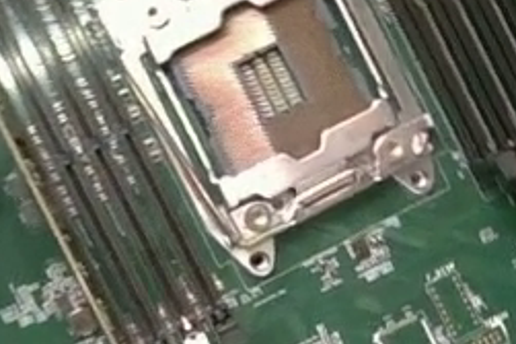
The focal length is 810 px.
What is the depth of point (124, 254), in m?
0.250
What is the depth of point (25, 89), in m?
0.251
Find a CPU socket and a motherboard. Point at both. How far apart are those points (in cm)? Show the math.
CPU socket: at (262, 64), depth ≈ 25.2 cm
Motherboard: at (25, 143), depth ≈ 25.2 cm
Difference in the image plane ≈ 7.7 cm
Depth difference = 25.2 − 25.2 = 0.0 cm
Total distance = √(difference in the image plane² + depth difference²) = √(7.7² + 0.0²) = 7.7 cm
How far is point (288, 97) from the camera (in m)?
0.251
